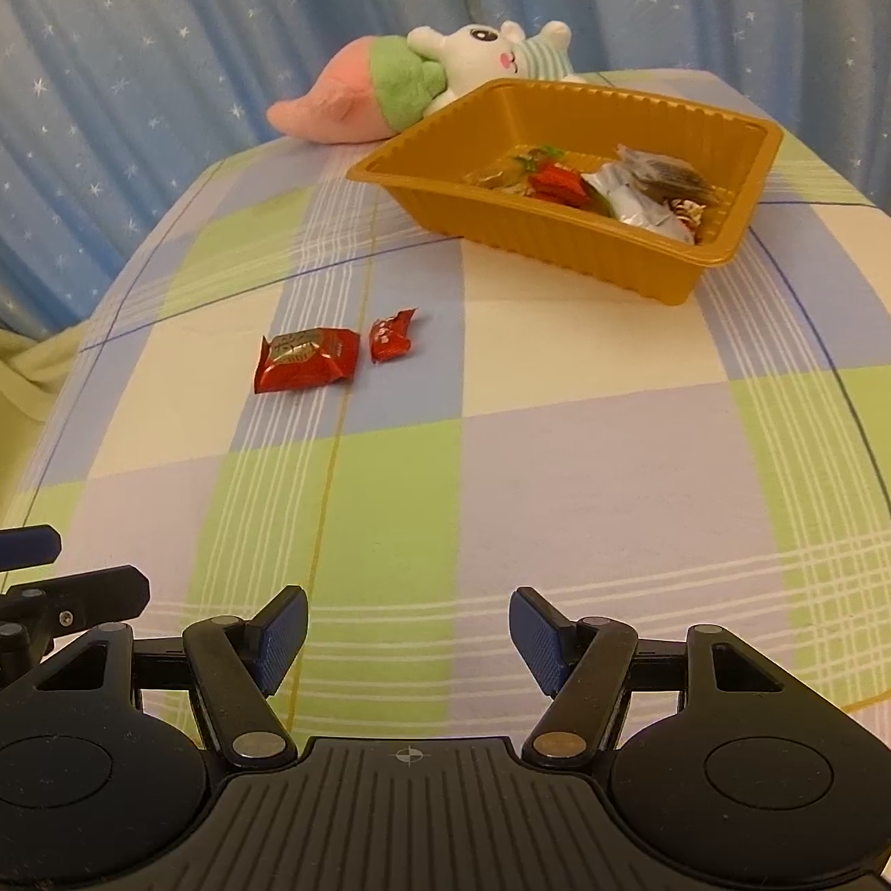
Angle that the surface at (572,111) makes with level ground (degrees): 77 degrees
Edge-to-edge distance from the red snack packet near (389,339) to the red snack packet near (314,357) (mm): 10 mm
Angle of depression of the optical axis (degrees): 53 degrees
